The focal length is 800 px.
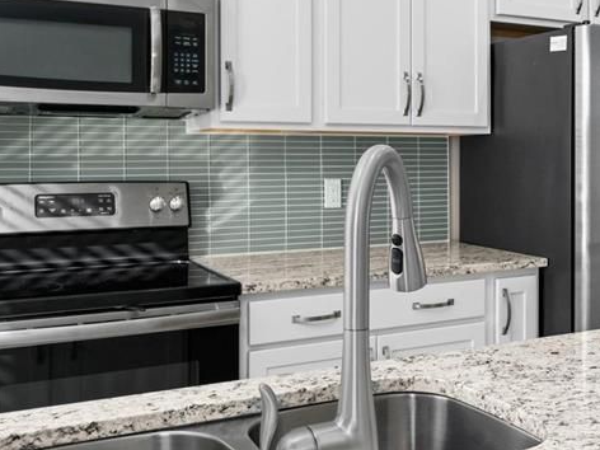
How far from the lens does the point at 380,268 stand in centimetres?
264

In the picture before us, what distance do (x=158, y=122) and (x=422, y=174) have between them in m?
1.12

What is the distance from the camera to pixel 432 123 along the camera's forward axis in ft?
9.73

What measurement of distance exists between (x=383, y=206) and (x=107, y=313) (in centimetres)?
139

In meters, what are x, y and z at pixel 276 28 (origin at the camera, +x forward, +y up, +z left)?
(2.68, 0.66, 0.08)

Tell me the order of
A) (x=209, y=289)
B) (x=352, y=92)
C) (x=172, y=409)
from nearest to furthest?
(x=172, y=409)
(x=209, y=289)
(x=352, y=92)

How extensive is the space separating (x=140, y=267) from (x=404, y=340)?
91cm

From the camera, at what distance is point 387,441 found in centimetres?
127

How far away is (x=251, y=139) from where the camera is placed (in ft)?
9.96

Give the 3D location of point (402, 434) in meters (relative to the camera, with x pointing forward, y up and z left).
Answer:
(1.27, -0.33, -0.16)

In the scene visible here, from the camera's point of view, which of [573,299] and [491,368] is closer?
[491,368]

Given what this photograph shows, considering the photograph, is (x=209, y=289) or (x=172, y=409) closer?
(x=172, y=409)

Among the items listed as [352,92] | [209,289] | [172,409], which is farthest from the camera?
[352,92]

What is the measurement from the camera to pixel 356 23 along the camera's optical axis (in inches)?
110

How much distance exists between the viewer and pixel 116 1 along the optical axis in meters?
2.44

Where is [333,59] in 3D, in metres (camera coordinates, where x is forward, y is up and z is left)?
(2.77, 0.58, -0.12)

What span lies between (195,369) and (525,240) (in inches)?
53.1

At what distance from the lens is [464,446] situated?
1.22 meters

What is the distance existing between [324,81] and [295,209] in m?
0.58

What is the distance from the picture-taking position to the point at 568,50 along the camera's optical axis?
2.70 metres

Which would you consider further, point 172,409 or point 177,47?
point 177,47

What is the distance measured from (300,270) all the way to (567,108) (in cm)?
109

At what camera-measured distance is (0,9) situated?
2312mm
